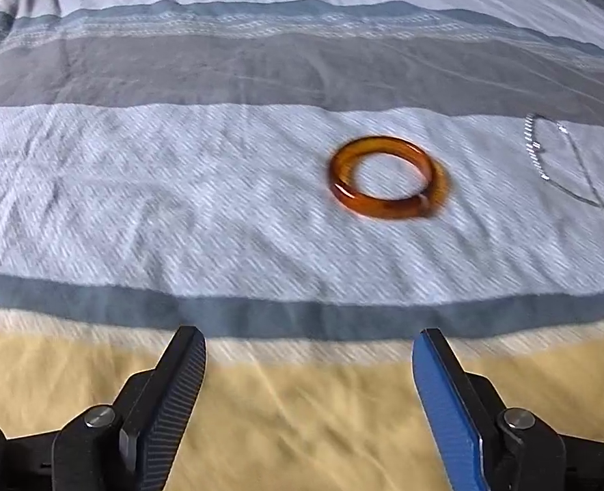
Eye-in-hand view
Checking: how far is the surface at (311, 422) from the surface at (48, 173)?
The Euclidean distance from the surface at (311, 422) to the surface at (48, 173) measures 246 millimetres.
how far away is the surface at (149, 118) from the camera in this shot
In this image, the depth of the surface at (149, 118) is roughly 314 millimetres.
The surface at (184, 366) to the surface at (225, 444), how far?
Measured in 3D, the distance from the surface at (184, 366) to the surface at (225, 444) is 94 millimetres.
